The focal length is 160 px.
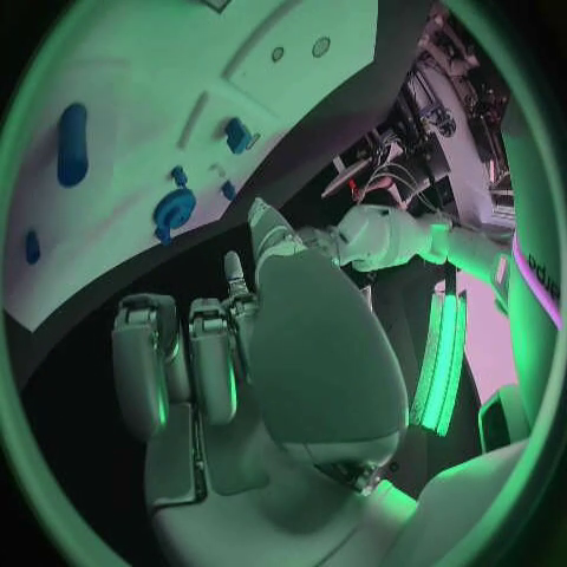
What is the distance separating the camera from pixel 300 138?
259 millimetres

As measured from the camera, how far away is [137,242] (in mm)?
172

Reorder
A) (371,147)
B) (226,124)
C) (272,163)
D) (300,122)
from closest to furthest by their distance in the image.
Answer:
(226,124) < (300,122) < (272,163) < (371,147)

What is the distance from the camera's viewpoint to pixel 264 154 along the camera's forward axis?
0.235 m

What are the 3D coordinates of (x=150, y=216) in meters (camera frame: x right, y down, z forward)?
(-0.165, -0.069, 0.158)

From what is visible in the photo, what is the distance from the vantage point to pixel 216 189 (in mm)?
234

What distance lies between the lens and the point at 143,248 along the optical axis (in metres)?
0.195

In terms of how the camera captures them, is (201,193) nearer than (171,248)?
Yes

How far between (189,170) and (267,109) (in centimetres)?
10.7

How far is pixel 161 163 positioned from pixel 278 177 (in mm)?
318

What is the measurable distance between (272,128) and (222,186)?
0.111 meters

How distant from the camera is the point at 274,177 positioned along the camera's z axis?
365 mm

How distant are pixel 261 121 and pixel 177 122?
0.103 metres

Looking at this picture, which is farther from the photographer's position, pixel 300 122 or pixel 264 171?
pixel 264 171

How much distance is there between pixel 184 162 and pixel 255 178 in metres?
0.189

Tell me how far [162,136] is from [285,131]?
18.4 cm

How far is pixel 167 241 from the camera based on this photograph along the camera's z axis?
20.1cm

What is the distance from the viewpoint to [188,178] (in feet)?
0.534

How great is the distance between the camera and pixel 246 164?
0.755 feet

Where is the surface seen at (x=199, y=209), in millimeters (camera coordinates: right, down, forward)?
(-139, -103, 245)

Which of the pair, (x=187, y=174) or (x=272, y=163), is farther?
(x=272, y=163)

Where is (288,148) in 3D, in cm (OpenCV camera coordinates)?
(1.8, -21.3, 27.0)

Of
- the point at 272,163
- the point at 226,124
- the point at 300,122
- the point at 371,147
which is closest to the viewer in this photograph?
the point at 226,124
